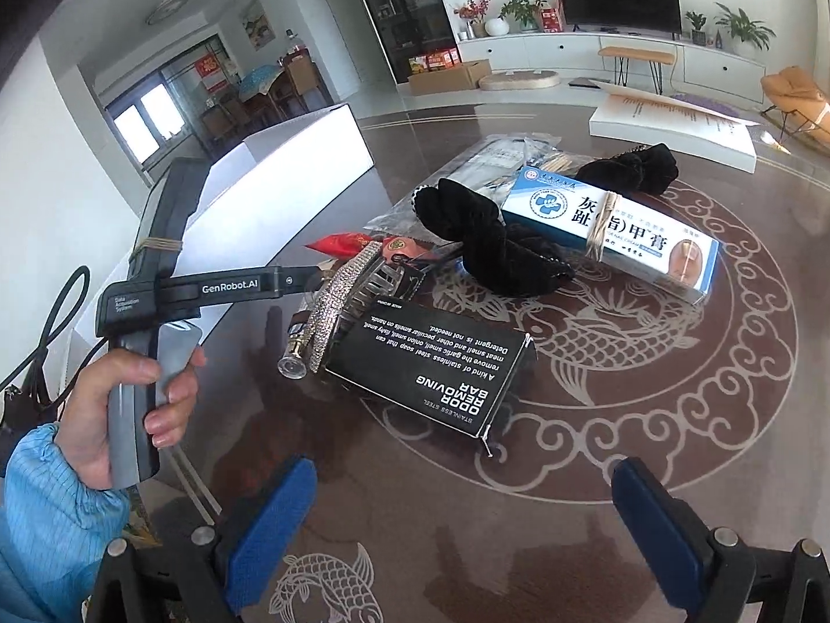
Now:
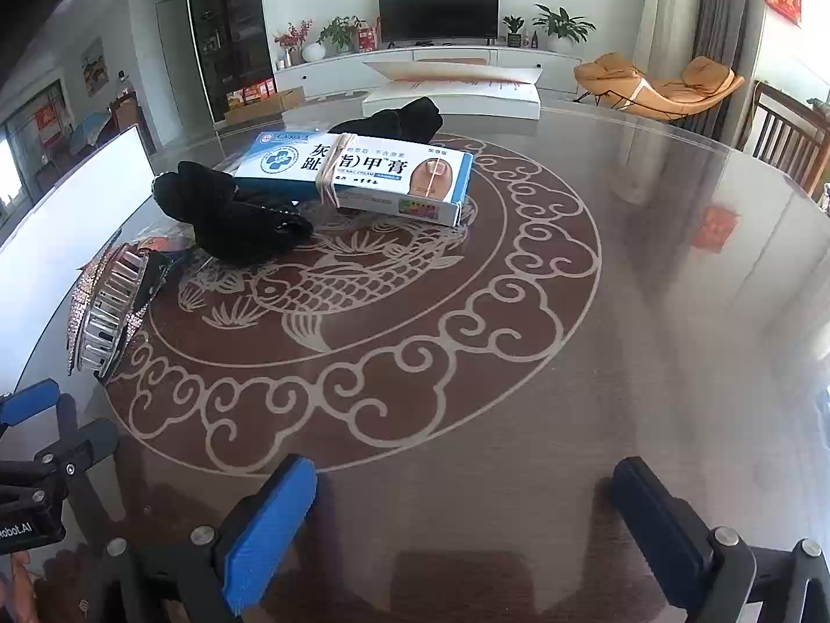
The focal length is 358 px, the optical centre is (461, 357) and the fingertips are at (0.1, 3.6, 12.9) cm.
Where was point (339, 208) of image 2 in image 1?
[599, 262]
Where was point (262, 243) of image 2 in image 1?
[532, 284]
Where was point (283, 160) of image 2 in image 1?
[552, 205]
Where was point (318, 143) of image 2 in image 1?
[585, 196]
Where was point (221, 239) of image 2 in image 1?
[490, 271]
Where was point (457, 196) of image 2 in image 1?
[705, 284]
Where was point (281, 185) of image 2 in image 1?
[552, 231]
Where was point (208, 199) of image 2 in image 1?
[485, 236]
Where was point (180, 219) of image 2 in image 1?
[442, 236]
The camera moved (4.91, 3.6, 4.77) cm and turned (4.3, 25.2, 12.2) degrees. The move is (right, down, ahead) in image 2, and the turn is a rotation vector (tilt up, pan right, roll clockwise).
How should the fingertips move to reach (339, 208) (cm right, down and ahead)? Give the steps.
Same point in image 1: (599, 262)
Lens distortion: too large to triangulate
Depth ≈ 21.3 cm
Right of the camera ≈ -8.1 cm
Down from the camera ≈ -9.9 cm
Offset = (right, down, depth) − fingertips = (-8.1, -9.9, 21.3) − (0.1, 3.6, 12.9) = (-8.2, -13.5, 8.4) cm
Between the fingers? no
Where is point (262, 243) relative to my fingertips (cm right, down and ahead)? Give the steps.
Same point in image 1: (532, 284)
Lens distortion: too large to triangulate
Depth ≈ 16.8 cm
Right of the camera ≈ -10.9 cm
Down from the camera ≈ -6.2 cm
Offset = (right, down, depth) − fingertips = (-10.9, -6.2, 16.8) − (0.1, 3.6, 12.9) = (-11.0, -9.8, 3.9) cm
Between the fingers? no
